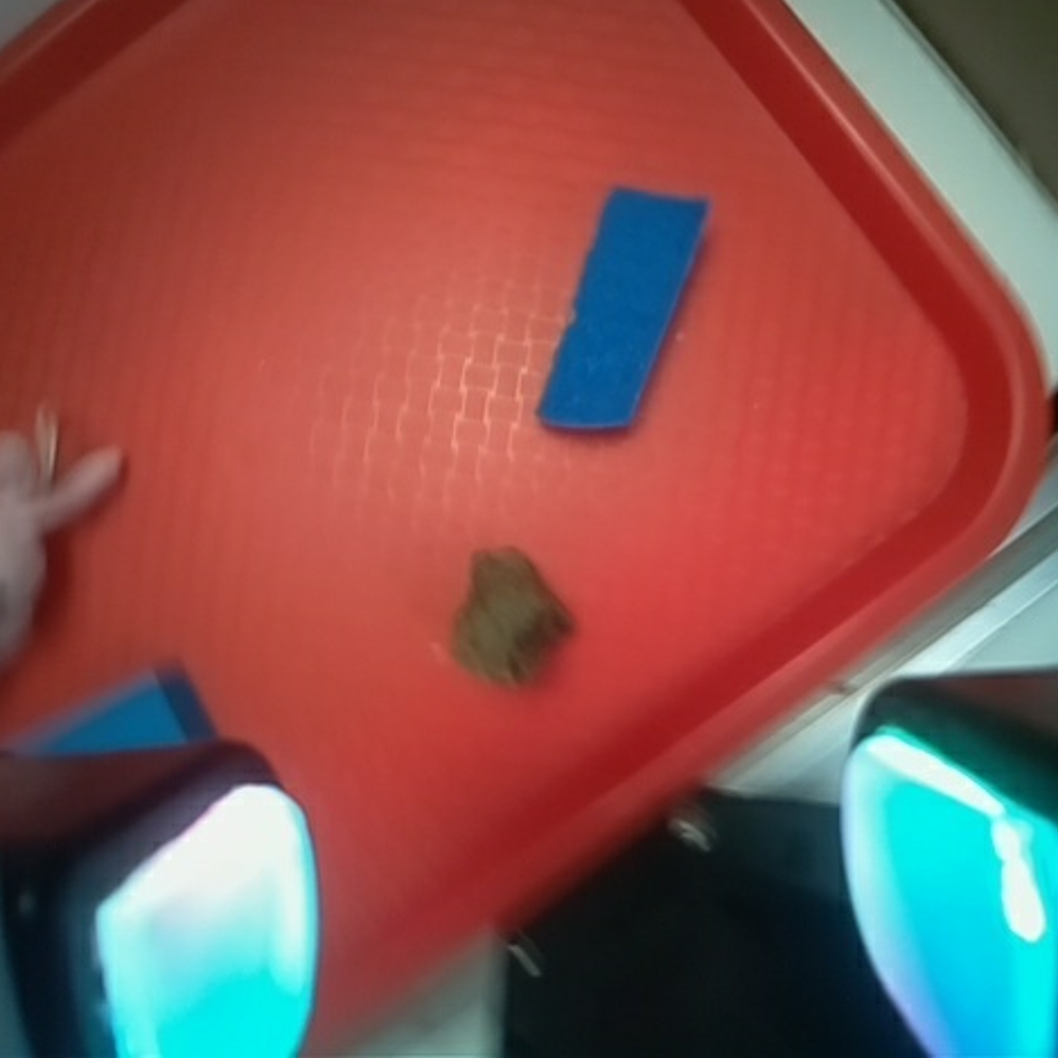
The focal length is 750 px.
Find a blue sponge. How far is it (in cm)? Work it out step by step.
Pixel: (646, 247)
Opposite edges: (583, 429), (661, 196)
Apparent size = √((661 - 583)² + (429 - 196)²) = 246 px
Real size ≈ 7.1 cm
Distance from the camera = focal length · real size / apparent size = 750 · 7.1 / 246 = 21.6 cm
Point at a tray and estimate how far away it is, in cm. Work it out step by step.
Pixel: (258, 222)
Opposite edges: (0, 687), (818, 53)
Apparent size = √((818 - 0)² + (687 - 53)²) = 1035 px
Real size ≈ 31.2 cm
Distance from the camera = focal length · real size / apparent size = 750 · 31.2 / 1035 = 22.6 cm
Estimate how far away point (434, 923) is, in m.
0.21
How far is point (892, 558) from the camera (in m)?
0.21
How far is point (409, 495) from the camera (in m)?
0.22
